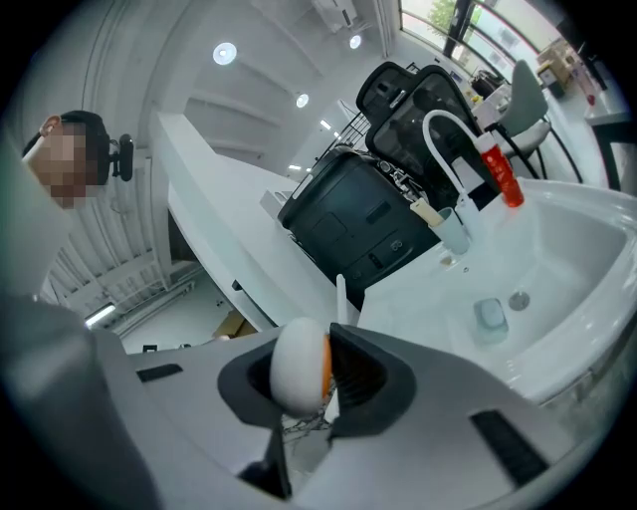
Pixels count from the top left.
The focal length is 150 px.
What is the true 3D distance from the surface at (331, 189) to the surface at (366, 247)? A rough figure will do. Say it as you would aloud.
two hundred ninety-one millimetres
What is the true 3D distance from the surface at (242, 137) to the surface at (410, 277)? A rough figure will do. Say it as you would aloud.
five thousand five hundred ninety-three millimetres
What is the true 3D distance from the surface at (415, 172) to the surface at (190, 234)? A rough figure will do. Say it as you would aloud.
one thousand nine hundred three millimetres
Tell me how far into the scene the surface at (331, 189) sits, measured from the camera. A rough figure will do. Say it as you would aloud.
six hundred twelve millimetres
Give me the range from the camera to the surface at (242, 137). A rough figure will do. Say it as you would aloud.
three thousand six hundred eighty-nine millimetres
